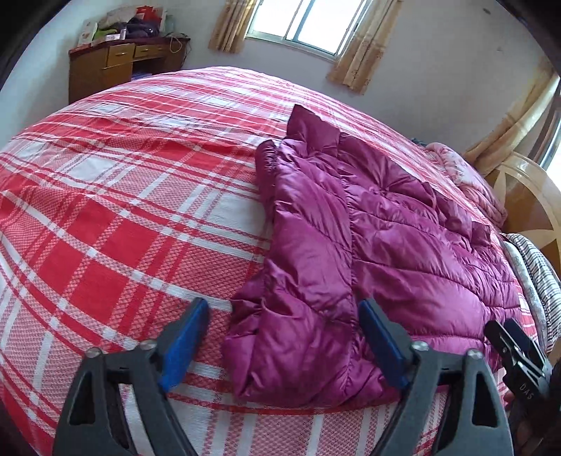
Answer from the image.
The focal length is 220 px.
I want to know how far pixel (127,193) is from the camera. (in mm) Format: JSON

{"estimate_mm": 143}

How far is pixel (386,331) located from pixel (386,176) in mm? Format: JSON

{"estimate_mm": 193}

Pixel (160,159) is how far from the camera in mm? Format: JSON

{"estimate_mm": 185}

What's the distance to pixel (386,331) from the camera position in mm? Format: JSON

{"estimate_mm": 77}

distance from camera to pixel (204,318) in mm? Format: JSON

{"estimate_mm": 101}

